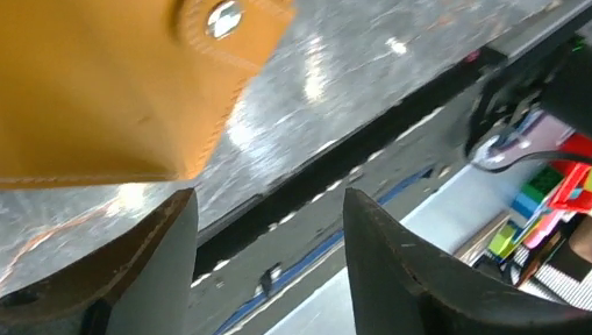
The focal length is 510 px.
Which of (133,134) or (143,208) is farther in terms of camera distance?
(143,208)

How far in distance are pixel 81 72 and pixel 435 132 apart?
0.269 metres

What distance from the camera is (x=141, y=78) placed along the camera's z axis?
11.4 cm

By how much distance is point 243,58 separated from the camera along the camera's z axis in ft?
0.431

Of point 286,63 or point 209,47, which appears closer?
point 209,47

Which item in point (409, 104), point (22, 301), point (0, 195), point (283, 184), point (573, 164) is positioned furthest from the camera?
point (573, 164)

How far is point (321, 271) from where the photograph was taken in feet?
1.105

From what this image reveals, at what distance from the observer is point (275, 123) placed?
0.652ft

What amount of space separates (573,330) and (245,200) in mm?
189

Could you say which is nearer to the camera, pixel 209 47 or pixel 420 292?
pixel 420 292

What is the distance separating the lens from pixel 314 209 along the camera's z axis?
27.6cm

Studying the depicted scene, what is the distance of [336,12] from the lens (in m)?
0.180

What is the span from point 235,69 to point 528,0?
0.813ft

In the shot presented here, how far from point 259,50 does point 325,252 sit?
20.6cm

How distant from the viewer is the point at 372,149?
11.30 inches

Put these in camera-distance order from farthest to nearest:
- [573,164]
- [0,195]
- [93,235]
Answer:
[573,164] > [93,235] > [0,195]

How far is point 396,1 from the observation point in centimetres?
20.4

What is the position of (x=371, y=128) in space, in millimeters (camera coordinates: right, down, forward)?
(42, -22, 283)

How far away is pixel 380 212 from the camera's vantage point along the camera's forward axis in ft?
0.399

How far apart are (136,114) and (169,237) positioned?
1.34 inches

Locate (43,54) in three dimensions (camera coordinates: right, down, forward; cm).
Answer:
(-4.9, -2.2, 9.4)

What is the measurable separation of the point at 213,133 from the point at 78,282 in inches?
2.85

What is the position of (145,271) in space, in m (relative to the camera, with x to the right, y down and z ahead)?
(-0.026, 0.018, 0.086)
